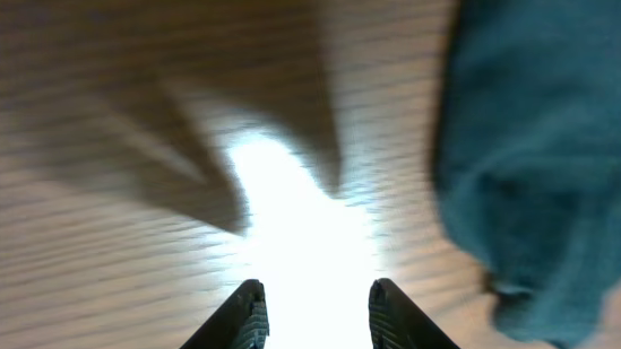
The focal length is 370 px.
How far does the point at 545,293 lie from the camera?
0.408 ft

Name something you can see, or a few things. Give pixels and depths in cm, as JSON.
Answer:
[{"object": "shirt", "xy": [552, 144], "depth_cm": 10.5}]

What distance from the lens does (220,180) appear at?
0.096 meters

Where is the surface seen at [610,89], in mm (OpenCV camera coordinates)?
(84, -24, 100)

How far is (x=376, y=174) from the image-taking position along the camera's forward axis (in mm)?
106

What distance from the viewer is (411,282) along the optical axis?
13.6 centimetres

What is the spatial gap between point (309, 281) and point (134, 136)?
0.236 feet

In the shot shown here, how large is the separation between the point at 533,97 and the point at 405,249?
0.061 meters

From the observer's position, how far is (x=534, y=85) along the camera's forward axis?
0.312ft

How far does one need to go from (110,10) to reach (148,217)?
51mm

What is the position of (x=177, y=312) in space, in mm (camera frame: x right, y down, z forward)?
(-43, 44, 119)

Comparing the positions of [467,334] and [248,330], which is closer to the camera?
[248,330]

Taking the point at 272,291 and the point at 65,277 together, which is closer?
the point at 65,277

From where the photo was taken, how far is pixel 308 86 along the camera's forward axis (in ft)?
0.287

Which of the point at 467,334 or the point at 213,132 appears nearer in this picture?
the point at 213,132

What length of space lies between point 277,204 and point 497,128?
0.064 meters

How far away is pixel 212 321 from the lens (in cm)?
7.0

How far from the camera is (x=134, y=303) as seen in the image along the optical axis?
0.113m
